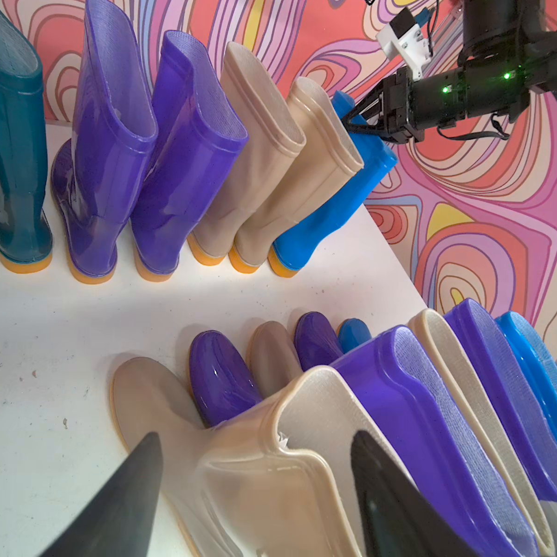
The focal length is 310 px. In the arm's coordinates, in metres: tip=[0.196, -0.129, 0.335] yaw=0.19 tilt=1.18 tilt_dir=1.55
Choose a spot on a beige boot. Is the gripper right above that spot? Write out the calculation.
Beige boot: pixel (327, 163)
Spot straight below the gripper: (114, 507)
Error right in the picture ≈ 0.136 m
Error up in the picture ≈ 0.324 m
Picture right, in the arm's axes = (cos(yaw), sin(yaw)) = (cos(0.19), sin(0.19)) = (0.982, 0.189)
Picture up, in the arm's axes = (-sin(yaw), cos(yaw)) = (-0.189, 0.982)
Move = error right × picture right + error up × picture up = 0.136 × (0.982, 0.189) + 0.324 × (-0.189, 0.982) = (0.072, 0.344) m
Target = tip + move = (0.196, -0.129) + (0.072, 0.344) = (0.268, 0.215) m
Distance to move = √(0.072² + 0.344²) = 0.351 m
Lined up (within 0.02 m)? 0.351 ≥ 0.02, so no
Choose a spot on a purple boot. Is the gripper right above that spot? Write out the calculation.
Purple boot: pixel (204, 136)
Spot straight below the gripper: (114, 507)
Error right in the picture ≈ -0.022 m (as if seen from straight overhead; perspective puts the point's pixel right of the landing spot)
Error up in the picture ≈ 0.240 m
Picture right, in the arm's axes = (cos(yaw), sin(yaw)) = (cos(0.19), sin(0.19)) = (0.982, 0.189)
Picture up, in the arm's axes = (-sin(yaw), cos(yaw)) = (-0.189, 0.982)
Move = error right × picture right + error up × picture up = -0.022 × (0.982, 0.189) + 0.240 × (-0.189, 0.982) = (-0.067, 0.232) m
Target = tip + move = (0.196, -0.129) + (-0.067, 0.232) = (0.129, 0.103) m
Distance to move = √((-0.067)² + 0.232²) = 0.241 m
Lined up (within 0.02 m)? 0.241 ≥ 0.02, so no
